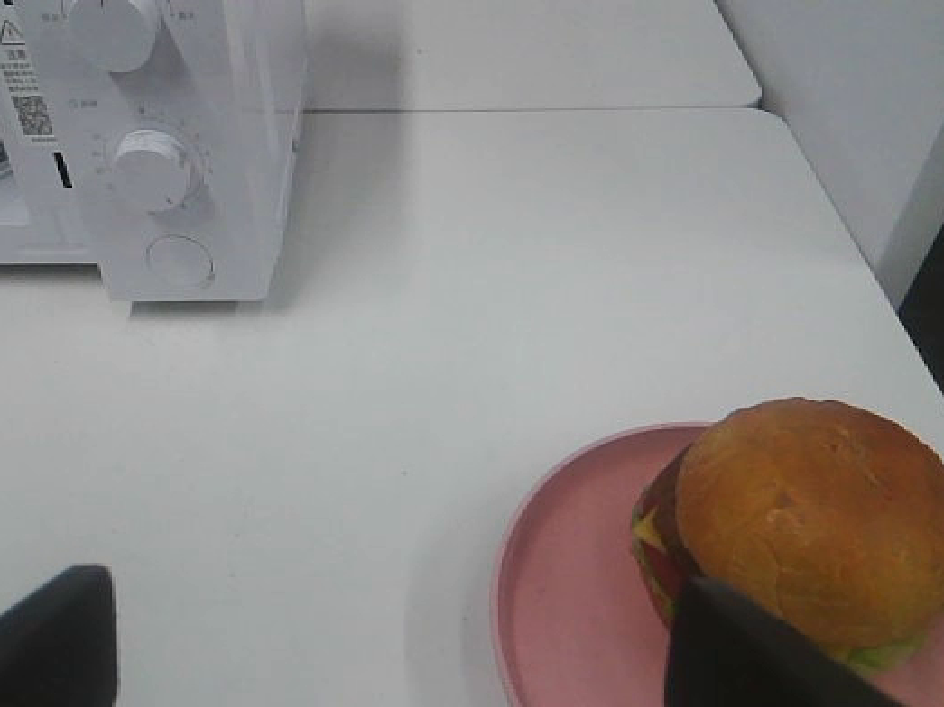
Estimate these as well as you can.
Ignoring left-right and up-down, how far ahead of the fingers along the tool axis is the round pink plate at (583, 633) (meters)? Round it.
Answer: approximately 0.22 meters
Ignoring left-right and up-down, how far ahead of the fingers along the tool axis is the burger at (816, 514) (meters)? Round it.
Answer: approximately 0.16 meters
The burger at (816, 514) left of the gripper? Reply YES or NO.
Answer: NO
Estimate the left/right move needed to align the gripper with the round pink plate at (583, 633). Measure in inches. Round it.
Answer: right by 3 inches
